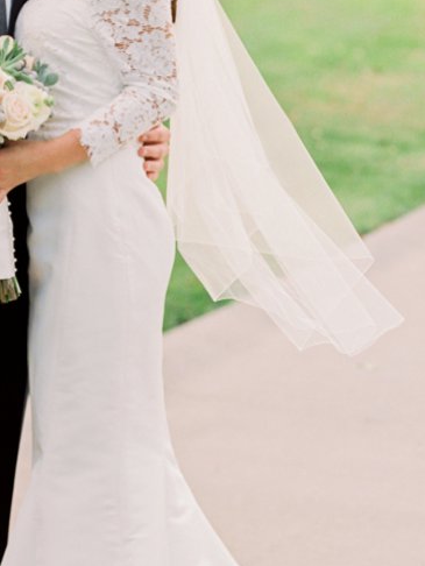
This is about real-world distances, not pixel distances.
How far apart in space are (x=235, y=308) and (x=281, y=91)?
642cm

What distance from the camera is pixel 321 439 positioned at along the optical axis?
6303 millimetres

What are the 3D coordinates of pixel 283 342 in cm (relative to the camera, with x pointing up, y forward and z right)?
(-27, 772, 32)

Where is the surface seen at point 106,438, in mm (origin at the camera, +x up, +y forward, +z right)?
(-359, 3892, -246)

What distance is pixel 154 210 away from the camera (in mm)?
3961

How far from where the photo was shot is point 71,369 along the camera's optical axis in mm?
3897

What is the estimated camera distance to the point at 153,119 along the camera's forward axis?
150 inches

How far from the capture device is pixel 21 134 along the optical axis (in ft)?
11.6

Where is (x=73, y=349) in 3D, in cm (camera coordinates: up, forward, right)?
(-16, 389, -32)

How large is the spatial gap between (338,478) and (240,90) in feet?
6.30

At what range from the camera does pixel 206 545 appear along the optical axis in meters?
3.97

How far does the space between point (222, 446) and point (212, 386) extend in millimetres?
825

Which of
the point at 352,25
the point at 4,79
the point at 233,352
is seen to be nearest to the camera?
the point at 4,79

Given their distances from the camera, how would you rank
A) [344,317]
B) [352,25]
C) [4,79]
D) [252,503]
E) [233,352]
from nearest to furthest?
[4,79] → [344,317] → [252,503] → [233,352] → [352,25]

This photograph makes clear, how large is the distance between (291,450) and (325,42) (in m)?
10.9

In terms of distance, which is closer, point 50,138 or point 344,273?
point 50,138

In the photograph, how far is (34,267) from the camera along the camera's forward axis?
394 centimetres

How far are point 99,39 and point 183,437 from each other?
276 cm

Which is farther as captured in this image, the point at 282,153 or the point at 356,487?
the point at 356,487

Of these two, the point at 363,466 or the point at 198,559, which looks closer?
the point at 198,559

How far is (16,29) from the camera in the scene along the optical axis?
12.8ft

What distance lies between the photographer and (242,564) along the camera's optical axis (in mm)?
5117

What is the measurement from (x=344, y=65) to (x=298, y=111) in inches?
85.0
